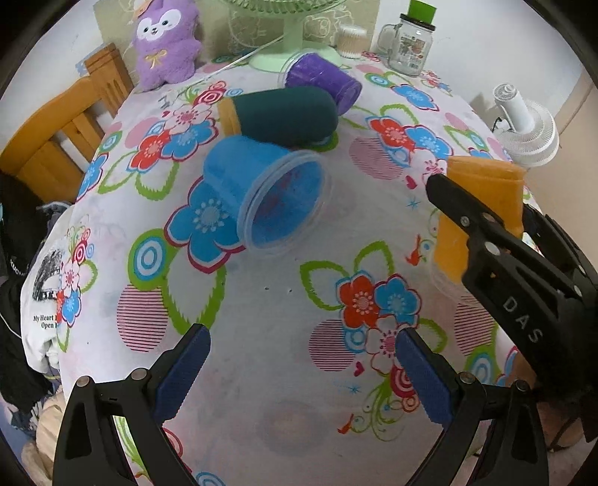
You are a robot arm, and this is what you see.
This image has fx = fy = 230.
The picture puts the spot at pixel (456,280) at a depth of 4.7in.
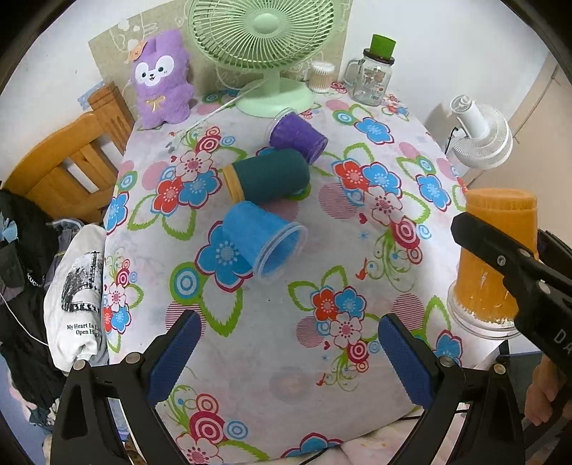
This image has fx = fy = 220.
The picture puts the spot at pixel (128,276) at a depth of 10.3in.
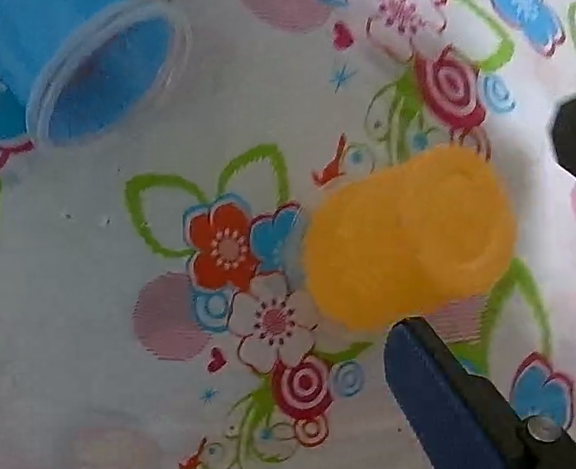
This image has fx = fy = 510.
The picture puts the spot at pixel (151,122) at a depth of 8.9in.
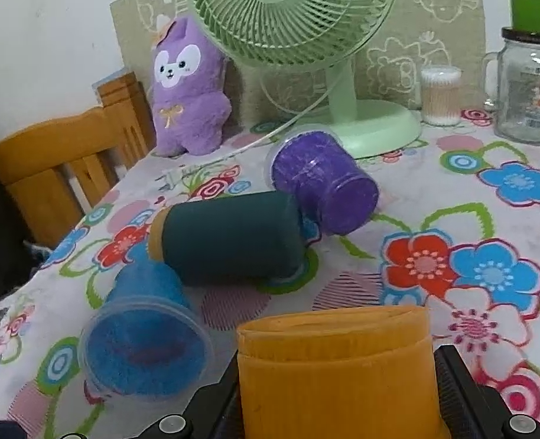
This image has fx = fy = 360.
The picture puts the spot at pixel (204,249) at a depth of 9.8in.
